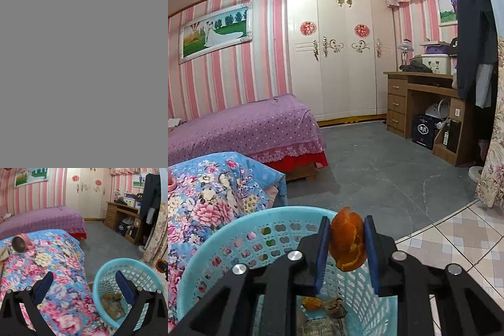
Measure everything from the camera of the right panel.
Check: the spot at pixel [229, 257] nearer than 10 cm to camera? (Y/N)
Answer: N
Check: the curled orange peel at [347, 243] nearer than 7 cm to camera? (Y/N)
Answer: N
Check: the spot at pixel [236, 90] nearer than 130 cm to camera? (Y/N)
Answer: N
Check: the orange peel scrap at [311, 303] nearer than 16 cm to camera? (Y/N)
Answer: N
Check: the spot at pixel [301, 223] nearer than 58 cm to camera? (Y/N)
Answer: Y
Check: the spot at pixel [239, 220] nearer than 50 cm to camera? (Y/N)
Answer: Y
